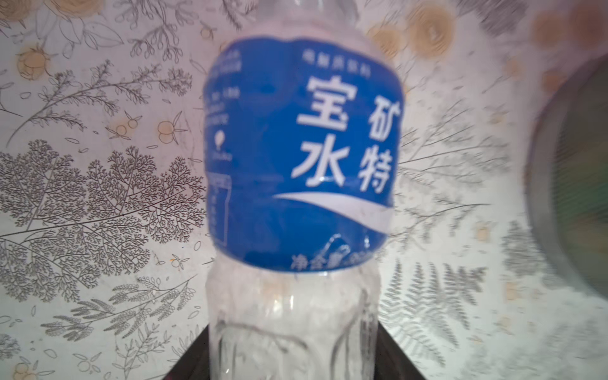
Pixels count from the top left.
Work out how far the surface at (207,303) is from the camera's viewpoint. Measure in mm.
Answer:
163mm
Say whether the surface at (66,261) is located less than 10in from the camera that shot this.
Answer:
yes
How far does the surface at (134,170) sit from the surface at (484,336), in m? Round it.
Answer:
0.32m
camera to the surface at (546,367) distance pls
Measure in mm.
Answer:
198mm
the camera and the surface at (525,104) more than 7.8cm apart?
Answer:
yes
